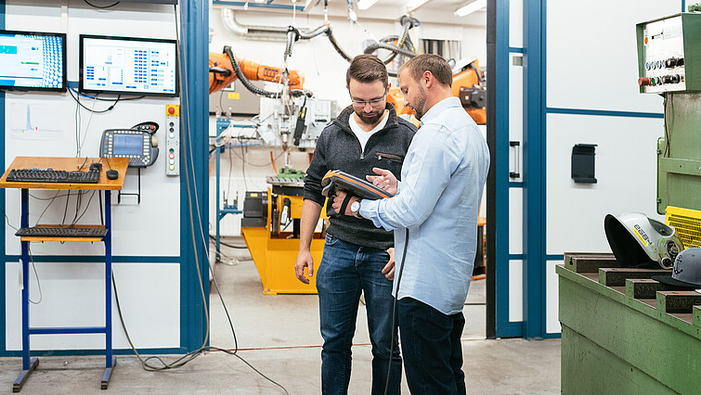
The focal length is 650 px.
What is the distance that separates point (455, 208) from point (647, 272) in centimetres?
81

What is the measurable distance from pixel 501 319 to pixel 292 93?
2.55m

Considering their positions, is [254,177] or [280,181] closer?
[280,181]

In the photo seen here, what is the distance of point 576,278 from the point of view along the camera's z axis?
8.23 feet

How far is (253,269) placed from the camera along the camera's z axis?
6.82 m

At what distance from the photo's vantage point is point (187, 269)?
145 inches

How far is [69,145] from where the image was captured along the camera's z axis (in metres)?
3.58

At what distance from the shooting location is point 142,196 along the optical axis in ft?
11.9

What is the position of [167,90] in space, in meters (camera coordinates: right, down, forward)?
(-1.03, -0.60, 3.62)

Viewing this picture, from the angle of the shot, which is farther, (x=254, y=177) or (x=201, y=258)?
(x=254, y=177)

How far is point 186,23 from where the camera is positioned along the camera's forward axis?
3.65 m

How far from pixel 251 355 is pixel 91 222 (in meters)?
1.18

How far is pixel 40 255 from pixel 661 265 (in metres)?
3.09

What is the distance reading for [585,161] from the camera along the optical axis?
423 centimetres

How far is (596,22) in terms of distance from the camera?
13.9 ft

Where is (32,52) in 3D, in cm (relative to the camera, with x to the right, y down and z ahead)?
(-172, -78, 347)

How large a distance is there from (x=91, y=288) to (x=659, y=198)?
291 centimetres

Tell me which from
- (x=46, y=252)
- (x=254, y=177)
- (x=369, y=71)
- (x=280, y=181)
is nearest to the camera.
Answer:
(x=369, y=71)

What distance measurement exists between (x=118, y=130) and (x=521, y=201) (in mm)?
2505

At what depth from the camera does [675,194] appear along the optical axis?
2.50 m

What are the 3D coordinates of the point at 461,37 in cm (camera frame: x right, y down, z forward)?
(170, -245, 993)

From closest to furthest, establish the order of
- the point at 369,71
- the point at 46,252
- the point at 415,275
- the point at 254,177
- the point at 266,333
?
1. the point at 415,275
2. the point at 369,71
3. the point at 46,252
4. the point at 266,333
5. the point at 254,177

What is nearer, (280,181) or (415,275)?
(415,275)
